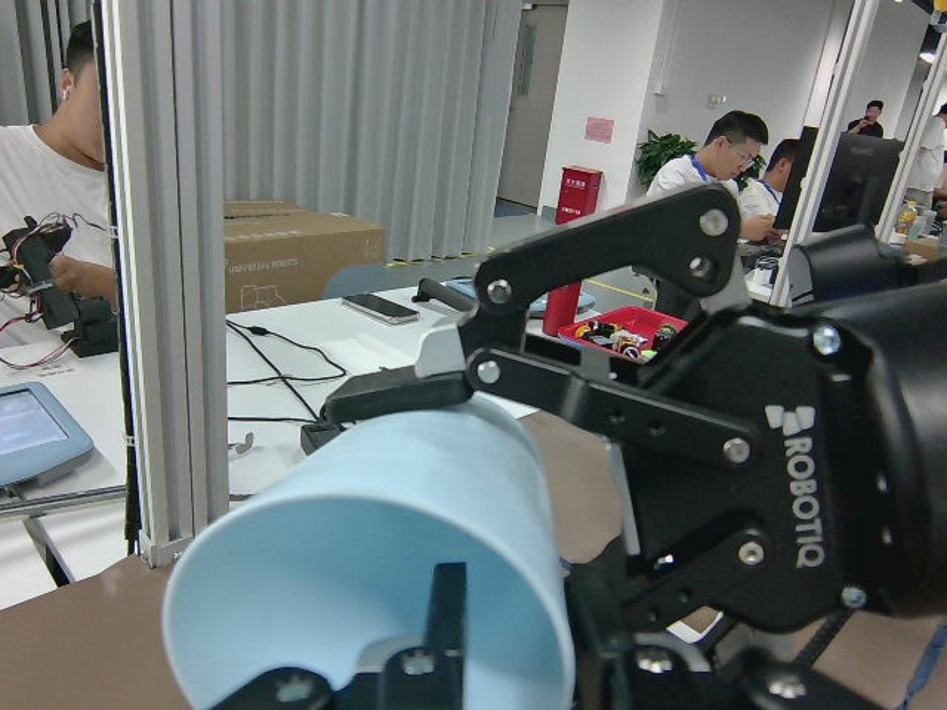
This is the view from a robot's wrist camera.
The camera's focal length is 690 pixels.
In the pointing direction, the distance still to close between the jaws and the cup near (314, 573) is 0.4 inches.
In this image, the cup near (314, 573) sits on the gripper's left.
